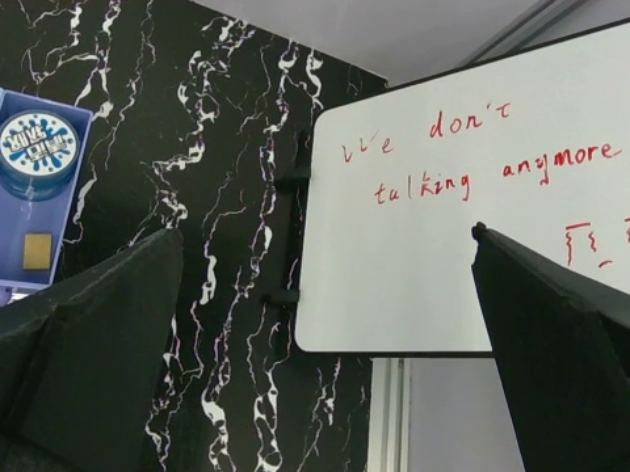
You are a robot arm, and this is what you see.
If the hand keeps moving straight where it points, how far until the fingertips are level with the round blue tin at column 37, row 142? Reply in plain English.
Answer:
Along where the gripper points, the separation between its tips and the round blue tin at column 37, row 142 is 22.5 cm.
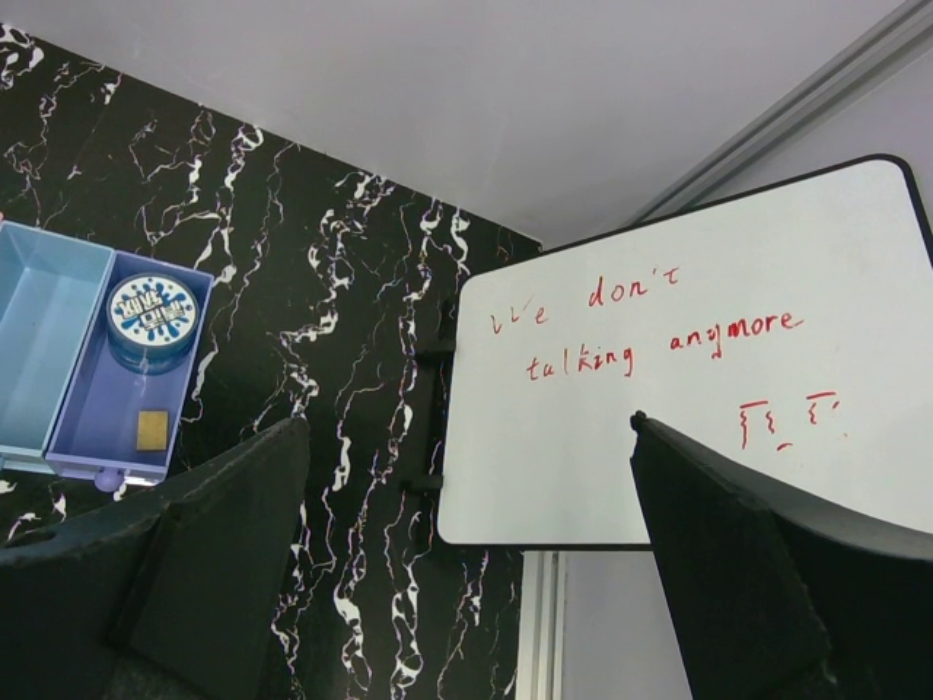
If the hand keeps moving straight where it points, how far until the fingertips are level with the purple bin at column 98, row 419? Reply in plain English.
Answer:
Along where the gripper points, the separation between its tips and the purple bin at column 98, row 419 is 17.7 cm.
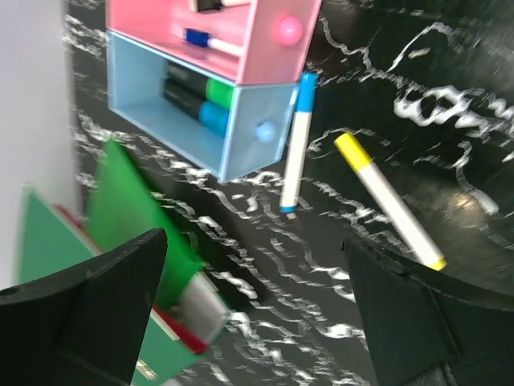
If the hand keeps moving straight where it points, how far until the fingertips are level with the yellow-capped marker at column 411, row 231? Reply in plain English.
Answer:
Along where the gripper points, the separation between its tips and the yellow-capped marker at column 411, row 231 is 5.2 cm.
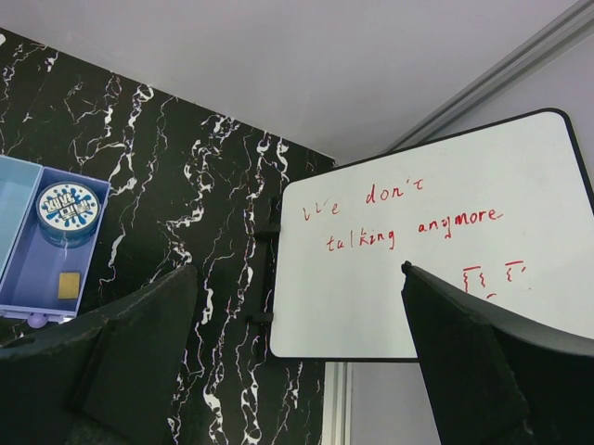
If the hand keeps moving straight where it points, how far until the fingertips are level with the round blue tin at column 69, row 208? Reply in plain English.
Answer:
Along where the gripper points, the separation between its tips and the round blue tin at column 69, row 208 is 20.8 cm.
